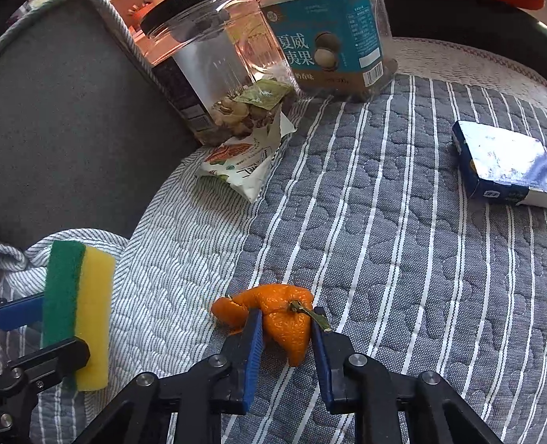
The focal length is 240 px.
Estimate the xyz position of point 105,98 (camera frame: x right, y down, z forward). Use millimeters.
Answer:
(-141, -108, 149)

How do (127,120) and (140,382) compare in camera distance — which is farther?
(127,120)

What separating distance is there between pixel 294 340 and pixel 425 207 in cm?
11.9

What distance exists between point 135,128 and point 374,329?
0.24 m

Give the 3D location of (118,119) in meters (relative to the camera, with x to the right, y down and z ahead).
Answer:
(-0.134, -0.093, 0.167)

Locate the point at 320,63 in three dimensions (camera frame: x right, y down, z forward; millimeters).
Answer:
(40, -148, 188)

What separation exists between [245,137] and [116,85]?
134mm

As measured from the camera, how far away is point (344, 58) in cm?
16.7

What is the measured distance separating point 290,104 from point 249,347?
23.3 centimetres

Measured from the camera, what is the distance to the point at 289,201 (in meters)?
0.18

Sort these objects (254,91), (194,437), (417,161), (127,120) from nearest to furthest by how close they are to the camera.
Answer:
(194,437), (417,161), (127,120), (254,91)

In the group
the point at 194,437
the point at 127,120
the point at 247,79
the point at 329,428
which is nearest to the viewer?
the point at 194,437

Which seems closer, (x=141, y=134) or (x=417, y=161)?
(x=417, y=161)

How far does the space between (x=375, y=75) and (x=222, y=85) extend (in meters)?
0.15

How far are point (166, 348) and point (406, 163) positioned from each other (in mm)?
228

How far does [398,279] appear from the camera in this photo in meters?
0.12

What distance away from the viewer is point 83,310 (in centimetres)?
9.5

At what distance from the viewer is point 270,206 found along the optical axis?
18.2 centimetres

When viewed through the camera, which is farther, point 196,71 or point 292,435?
point 196,71

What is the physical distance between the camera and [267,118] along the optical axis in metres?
0.21

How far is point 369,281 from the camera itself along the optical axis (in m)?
0.13

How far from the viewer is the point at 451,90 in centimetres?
17.5

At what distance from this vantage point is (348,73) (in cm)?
18.0
